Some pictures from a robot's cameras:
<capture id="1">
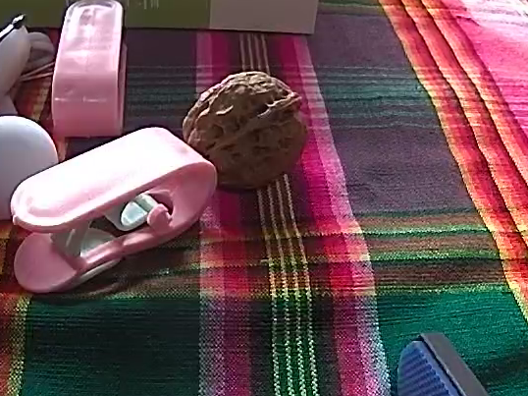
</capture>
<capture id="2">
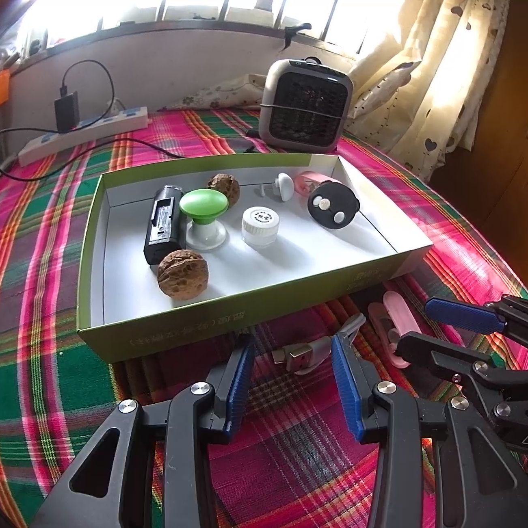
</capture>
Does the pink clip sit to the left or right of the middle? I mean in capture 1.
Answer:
left
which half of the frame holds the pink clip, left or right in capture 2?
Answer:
right
